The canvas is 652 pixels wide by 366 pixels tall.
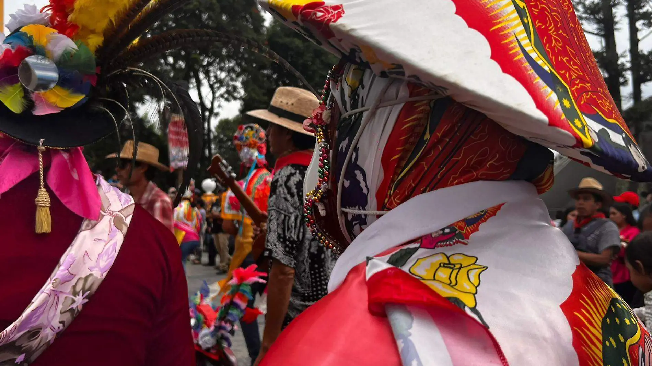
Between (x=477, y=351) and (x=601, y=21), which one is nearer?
(x=477, y=351)

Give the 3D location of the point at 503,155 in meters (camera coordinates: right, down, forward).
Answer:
(0.34, -0.05, 1.04)

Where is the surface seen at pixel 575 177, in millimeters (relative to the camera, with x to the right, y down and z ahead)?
(6477, -138, 14148)

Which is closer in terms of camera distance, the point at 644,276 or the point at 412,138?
the point at 412,138

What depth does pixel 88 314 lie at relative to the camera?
150 centimetres

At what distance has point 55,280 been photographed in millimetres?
1419

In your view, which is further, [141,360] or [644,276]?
[644,276]

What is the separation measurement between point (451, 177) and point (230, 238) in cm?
1284

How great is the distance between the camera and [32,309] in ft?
4.52

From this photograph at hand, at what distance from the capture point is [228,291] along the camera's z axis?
10.3 feet

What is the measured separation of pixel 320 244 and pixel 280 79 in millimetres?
9008

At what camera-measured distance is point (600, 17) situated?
14281 millimetres

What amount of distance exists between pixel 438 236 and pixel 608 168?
0.35 meters

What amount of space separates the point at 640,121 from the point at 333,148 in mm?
15606

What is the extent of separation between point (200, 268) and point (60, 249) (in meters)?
12.2

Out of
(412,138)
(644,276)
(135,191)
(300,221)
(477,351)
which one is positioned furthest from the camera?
(135,191)

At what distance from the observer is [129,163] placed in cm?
451

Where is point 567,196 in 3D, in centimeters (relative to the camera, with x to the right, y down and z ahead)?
(678, 39, 1532)

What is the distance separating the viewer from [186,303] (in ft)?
5.96

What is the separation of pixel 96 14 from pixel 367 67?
3.37 ft

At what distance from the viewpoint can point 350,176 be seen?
1166 mm

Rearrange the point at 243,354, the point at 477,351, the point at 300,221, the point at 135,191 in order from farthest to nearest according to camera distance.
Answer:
the point at 243,354
the point at 135,191
the point at 300,221
the point at 477,351

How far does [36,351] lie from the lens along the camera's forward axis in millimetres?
1418
